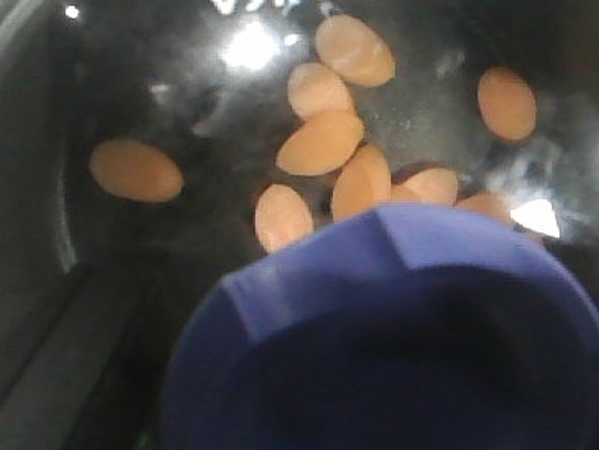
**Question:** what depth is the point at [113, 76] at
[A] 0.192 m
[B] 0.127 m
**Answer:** [A]

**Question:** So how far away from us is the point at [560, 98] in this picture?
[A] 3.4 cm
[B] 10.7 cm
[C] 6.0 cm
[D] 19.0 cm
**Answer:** [D]

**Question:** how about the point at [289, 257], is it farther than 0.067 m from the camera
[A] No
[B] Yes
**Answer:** [B]

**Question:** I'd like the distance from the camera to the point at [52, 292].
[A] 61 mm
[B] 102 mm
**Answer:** [B]

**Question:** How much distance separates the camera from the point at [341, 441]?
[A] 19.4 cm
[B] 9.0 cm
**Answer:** [B]

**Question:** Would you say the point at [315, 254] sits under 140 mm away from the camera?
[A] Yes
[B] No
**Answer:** [A]

